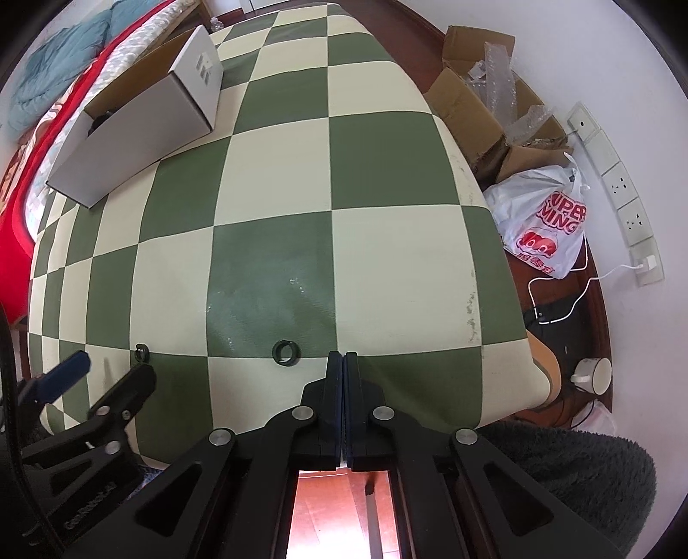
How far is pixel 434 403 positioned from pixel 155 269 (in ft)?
0.643

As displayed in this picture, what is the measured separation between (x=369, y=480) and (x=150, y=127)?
711 millimetres

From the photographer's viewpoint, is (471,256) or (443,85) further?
(443,85)

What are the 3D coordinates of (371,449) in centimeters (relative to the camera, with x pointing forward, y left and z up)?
(6.6, -0.8, -4.5)

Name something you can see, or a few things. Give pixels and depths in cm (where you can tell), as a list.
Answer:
- white plastic bag [546, 222]: 41.1 cm
- white mug [595, 374]
- dark fleecy sleeve [580, 478]
- cable [608, 274]

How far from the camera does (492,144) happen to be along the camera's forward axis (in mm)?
451

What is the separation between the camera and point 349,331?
5.26 inches

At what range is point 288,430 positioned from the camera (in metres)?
0.069

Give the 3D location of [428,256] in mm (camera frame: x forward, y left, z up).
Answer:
(137, -46, 19)

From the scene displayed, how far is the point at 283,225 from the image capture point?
0.148 m

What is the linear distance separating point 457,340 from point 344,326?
6.0 cm

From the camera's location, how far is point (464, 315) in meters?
0.129

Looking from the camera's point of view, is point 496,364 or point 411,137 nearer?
point 496,364

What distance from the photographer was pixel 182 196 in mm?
161

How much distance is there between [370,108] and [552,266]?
58.5cm

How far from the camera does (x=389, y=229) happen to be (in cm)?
14.2

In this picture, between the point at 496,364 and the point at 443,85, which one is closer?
the point at 496,364

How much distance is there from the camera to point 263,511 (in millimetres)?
42
